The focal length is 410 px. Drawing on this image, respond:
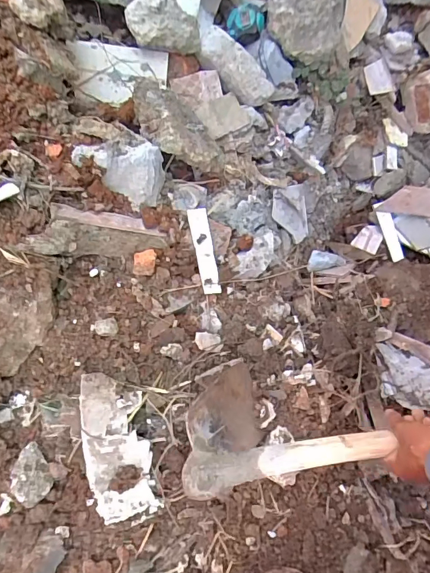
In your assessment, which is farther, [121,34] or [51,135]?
[121,34]

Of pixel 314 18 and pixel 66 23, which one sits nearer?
pixel 66 23

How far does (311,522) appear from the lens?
73.1 cm

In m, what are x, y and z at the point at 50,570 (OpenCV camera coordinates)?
(-0.252, 0.435, 0.615)

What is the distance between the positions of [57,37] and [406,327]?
98.1 centimetres

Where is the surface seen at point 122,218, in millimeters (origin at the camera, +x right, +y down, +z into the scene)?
(-186, -137, 821)

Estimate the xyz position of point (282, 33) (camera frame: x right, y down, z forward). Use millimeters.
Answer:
(161, -608, 991)

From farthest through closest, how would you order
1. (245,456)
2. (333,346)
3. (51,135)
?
1. (333,346)
2. (51,135)
3. (245,456)

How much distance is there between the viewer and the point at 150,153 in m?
0.814

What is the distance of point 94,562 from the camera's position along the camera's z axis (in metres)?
0.662

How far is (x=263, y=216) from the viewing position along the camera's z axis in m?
0.994

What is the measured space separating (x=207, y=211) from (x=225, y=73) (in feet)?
1.104

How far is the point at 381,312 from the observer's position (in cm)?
98.0

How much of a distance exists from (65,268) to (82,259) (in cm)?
4.3

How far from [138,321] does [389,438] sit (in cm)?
50.8

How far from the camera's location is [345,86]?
1112 mm

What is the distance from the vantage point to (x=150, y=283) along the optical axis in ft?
2.789

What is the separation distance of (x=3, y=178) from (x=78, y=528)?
2.013ft

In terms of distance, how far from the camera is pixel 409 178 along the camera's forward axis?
123.0 cm

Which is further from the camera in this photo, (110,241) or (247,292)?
(247,292)

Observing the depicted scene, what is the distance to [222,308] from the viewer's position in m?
0.903

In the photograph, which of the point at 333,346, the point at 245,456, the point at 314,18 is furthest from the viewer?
the point at 314,18

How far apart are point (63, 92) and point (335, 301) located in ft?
2.432
